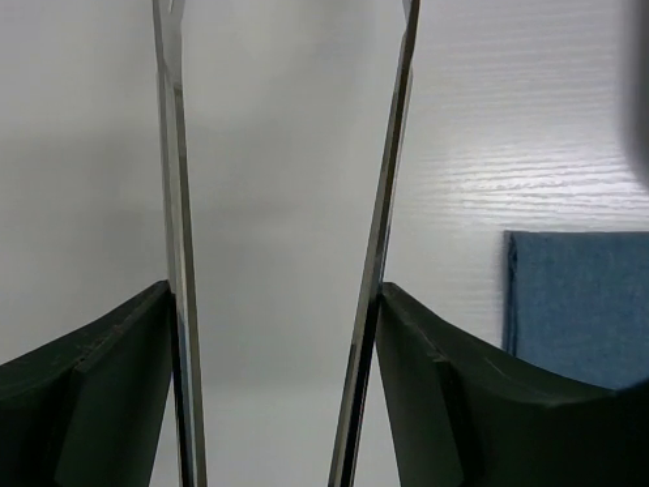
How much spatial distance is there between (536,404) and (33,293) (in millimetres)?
265

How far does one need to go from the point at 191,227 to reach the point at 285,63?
0.296 feet

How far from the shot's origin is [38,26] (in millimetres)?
241

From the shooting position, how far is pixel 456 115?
23.4 centimetres

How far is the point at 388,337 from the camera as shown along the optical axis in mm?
134

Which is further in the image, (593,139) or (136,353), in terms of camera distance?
(593,139)

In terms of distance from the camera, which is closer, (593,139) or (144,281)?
(593,139)

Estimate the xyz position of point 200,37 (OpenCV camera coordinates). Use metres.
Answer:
(-0.059, -0.098, 0.237)

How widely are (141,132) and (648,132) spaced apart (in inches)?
9.13

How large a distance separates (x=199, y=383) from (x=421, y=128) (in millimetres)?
164

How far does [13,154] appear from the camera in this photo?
9.81 inches

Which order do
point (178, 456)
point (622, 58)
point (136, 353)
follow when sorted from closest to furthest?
point (136, 353)
point (622, 58)
point (178, 456)

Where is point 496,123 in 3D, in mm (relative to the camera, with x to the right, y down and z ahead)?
(77, -54, 233)

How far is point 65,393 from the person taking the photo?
0.261ft

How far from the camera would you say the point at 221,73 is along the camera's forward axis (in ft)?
0.782

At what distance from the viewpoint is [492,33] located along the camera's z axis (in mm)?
229

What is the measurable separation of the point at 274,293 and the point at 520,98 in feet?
0.472

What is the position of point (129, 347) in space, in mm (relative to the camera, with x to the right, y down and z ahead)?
(-43, 23, 110)

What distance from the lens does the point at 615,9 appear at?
0.225 m

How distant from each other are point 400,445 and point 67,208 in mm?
206

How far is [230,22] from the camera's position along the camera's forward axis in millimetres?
235

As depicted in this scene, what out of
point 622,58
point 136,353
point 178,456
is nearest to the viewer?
point 136,353
